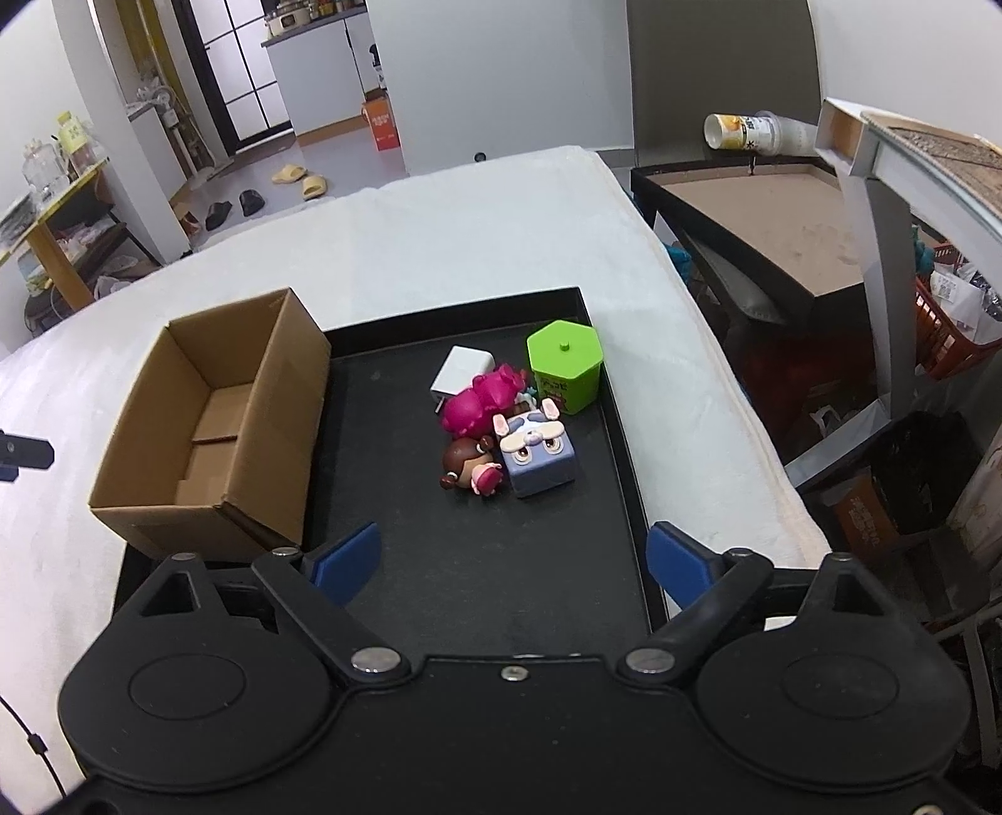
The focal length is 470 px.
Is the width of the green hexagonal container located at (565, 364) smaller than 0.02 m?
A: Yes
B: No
B: No
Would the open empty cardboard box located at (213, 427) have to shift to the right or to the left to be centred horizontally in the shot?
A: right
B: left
A: right
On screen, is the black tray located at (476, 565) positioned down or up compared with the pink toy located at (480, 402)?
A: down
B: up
A: down
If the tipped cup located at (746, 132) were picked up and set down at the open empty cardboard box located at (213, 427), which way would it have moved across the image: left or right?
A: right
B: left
B: left
